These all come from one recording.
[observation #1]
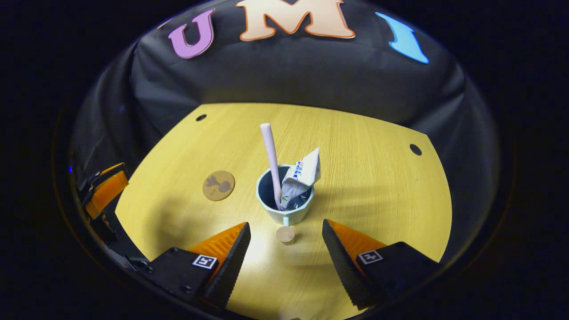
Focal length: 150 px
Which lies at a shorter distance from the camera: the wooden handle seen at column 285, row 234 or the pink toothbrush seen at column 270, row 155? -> the wooden handle
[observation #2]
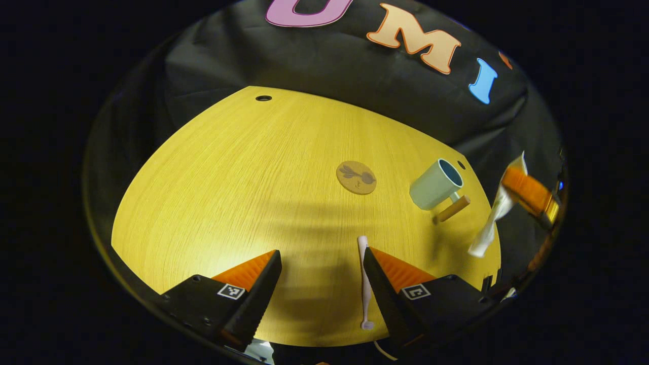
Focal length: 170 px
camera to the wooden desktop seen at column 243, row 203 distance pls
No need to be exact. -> 185 mm
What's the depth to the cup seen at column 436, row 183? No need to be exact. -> 238 mm
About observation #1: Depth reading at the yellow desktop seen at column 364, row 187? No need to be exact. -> 281 mm
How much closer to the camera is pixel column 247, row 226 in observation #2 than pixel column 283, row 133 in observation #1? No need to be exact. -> 261 mm
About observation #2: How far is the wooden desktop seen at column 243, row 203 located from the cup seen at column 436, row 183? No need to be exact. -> 305 mm
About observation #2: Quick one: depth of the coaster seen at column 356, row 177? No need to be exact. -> 268 mm
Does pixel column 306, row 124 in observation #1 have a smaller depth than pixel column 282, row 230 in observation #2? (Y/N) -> N
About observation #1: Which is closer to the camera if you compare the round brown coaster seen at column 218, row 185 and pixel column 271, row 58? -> the round brown coaster seen at column 218, row 185
